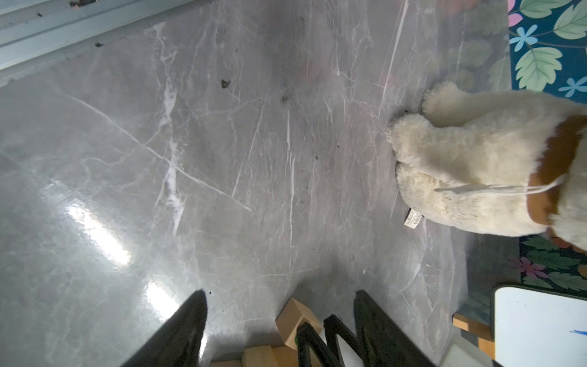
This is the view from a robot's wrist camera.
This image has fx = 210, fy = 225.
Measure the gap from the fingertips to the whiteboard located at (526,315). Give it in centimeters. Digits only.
43.3
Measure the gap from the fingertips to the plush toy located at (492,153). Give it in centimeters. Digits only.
19.9
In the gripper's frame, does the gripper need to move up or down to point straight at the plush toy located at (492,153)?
up
